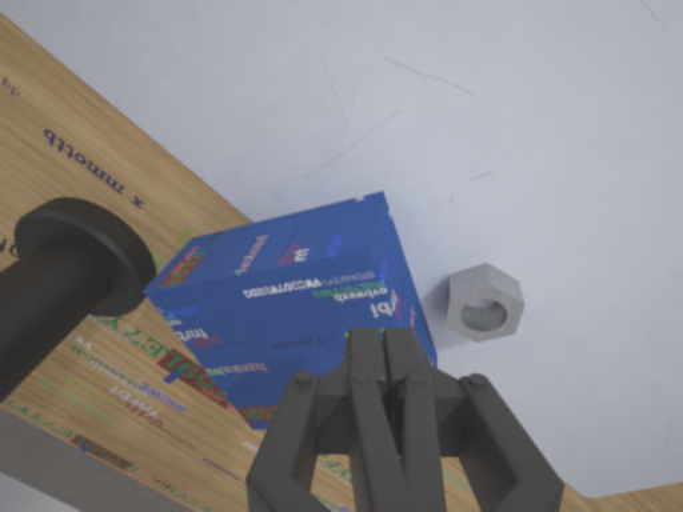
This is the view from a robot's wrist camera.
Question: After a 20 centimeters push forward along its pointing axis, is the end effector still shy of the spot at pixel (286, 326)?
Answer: no

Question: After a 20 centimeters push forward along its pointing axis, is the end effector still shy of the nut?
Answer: no

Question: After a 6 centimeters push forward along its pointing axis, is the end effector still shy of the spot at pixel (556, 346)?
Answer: yes

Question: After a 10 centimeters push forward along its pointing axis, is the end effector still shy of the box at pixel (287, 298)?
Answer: no

